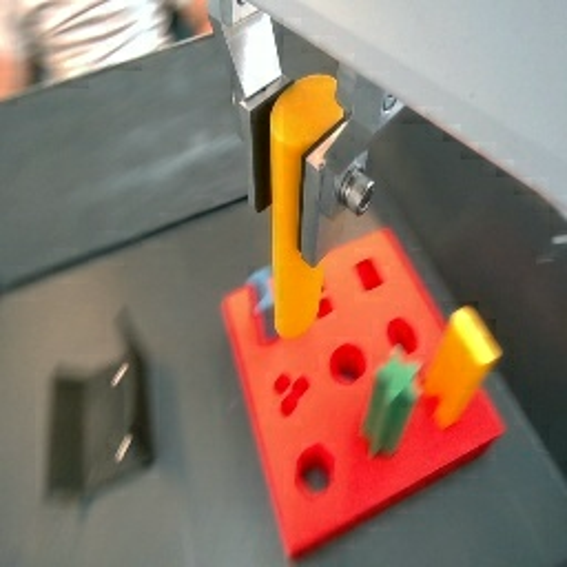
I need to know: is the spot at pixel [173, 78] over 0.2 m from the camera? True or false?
True.

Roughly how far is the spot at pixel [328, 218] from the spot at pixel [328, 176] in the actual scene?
0.020 m.

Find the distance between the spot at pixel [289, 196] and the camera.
0.139 m.

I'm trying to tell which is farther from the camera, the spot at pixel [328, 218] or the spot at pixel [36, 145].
The spot at pixel [36, 145].

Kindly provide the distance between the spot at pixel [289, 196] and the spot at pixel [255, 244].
0.409 m.

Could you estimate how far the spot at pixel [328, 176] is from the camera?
0.117 m.

